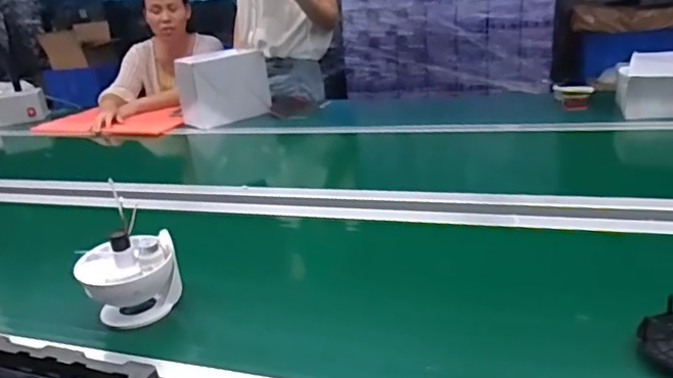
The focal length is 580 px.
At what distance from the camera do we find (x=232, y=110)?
1725mm

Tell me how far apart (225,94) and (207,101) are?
60 millimetres

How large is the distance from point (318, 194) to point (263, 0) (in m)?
1.02

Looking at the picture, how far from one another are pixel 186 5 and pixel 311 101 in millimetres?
603

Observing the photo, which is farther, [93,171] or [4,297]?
[93,171]

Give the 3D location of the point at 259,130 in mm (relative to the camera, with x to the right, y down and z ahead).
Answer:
(-230, -175, 1724)

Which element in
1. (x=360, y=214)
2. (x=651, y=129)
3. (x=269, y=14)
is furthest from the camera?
(x=269, y=14)

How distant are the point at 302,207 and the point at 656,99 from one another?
2.814ft

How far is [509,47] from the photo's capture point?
9.172 ft

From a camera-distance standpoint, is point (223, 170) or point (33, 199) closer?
point (33, 199)

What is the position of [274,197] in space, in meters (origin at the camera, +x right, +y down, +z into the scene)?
(-0.116, 0.016, 1.088)

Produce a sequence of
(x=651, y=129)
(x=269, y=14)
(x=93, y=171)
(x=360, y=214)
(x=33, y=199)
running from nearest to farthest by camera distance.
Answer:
1. (x=360, y=214)
2. (x=651, y=129)
3. (x=33, y=199)
4. (x=269, y=14)
5. (x=93, y=171)

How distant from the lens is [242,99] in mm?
1745

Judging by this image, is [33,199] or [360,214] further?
[33,199]

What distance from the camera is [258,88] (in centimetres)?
177.4

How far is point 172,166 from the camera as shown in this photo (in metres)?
2.25

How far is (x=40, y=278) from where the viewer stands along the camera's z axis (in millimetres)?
1472

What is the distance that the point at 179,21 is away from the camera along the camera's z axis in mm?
2072

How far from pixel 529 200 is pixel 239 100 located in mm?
1015

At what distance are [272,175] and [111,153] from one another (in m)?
0.65

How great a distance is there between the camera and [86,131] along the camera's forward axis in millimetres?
1826

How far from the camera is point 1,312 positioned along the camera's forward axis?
1451mm

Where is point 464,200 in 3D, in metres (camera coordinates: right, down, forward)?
(0.222, 0.020, 1.004)
